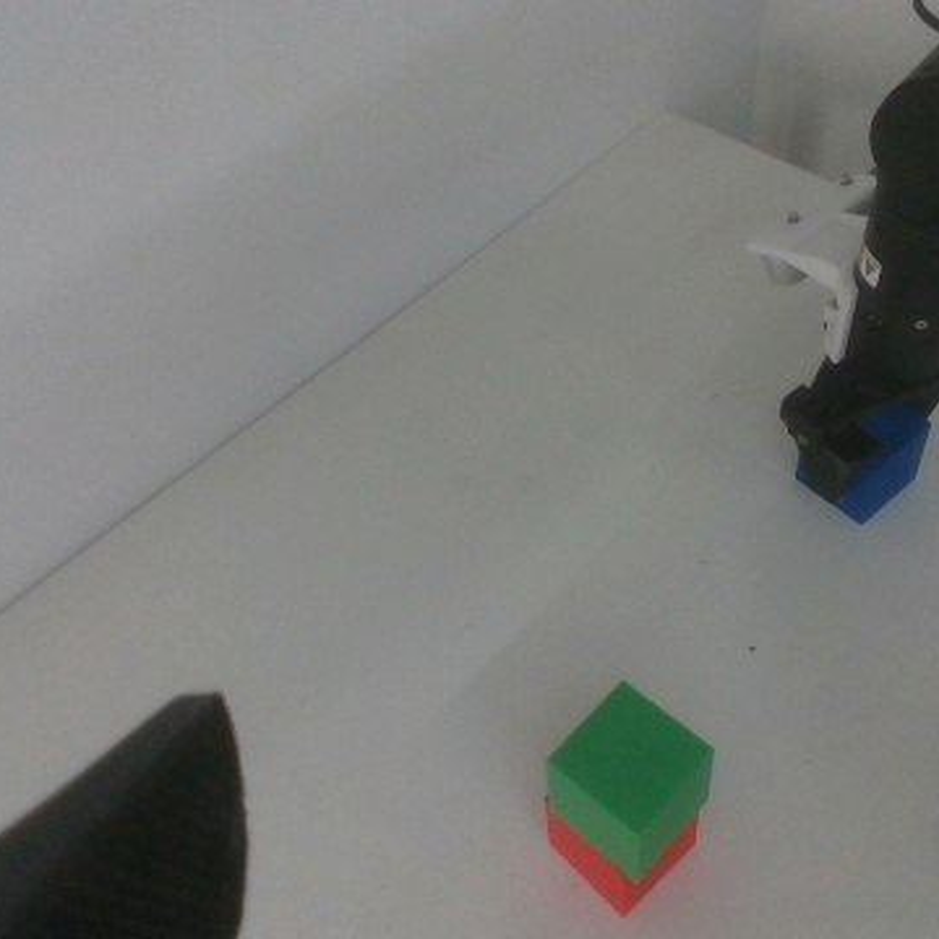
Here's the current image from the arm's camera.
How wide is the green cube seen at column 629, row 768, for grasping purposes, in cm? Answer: 6.1 centimetres
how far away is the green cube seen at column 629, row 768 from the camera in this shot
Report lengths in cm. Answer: 48.0 centimetres
